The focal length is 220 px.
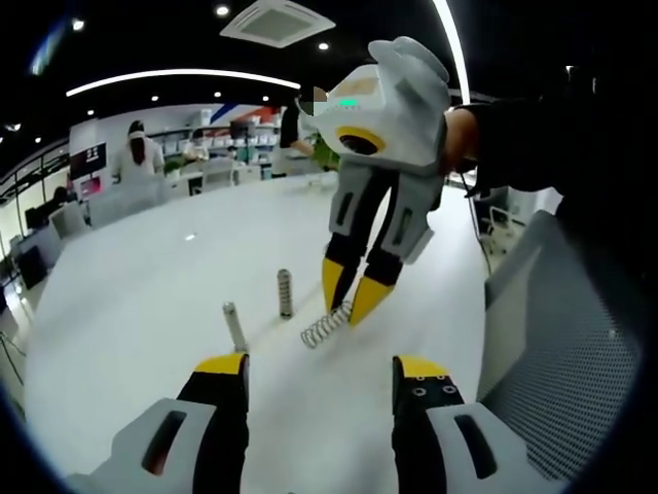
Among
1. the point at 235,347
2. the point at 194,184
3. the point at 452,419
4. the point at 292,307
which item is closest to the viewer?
the point at 452,419

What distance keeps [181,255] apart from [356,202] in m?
0.376

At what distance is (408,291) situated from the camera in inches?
11.51

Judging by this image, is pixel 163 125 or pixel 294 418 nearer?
pixel 294 418

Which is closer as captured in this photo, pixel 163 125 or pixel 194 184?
pixel 194 184

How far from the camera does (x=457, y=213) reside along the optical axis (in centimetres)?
75.8

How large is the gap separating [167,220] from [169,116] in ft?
13.940

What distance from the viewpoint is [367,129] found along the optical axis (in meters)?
0.097

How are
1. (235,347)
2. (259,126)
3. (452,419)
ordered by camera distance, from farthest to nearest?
1. (259,126)
2. (235,347)
3. (452,419)

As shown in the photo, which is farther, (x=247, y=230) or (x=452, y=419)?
(x=247, y=230)

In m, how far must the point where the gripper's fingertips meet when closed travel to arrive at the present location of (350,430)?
0.077

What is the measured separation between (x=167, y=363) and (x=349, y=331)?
0.200 metres

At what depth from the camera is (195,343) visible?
189 mm

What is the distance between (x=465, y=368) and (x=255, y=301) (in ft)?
0.849

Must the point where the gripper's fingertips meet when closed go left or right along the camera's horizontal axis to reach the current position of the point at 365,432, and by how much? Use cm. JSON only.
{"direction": "right", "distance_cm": 2.6}

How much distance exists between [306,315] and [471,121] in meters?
0.271

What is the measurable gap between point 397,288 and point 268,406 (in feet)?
0.750

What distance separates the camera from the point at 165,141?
2.821m

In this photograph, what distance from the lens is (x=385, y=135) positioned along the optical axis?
9.8 cm

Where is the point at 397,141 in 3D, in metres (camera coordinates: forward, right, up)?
(0.101, 0.038, 0.060)

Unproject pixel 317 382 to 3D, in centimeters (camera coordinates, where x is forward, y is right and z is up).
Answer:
(16.6, -0.8, -11.1)

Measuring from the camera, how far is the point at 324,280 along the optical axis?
18.1 cm

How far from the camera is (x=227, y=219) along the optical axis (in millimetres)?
570

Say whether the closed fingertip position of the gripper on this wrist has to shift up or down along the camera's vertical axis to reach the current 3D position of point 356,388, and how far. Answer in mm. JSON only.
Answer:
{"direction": "down", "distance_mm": 57}

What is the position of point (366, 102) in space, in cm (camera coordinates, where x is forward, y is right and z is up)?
(8.6, 1.9, 7.3)

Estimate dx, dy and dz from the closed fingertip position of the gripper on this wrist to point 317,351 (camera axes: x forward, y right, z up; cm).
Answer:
(8.3, -1.3, -3.7)

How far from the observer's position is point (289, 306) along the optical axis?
0.236 metres
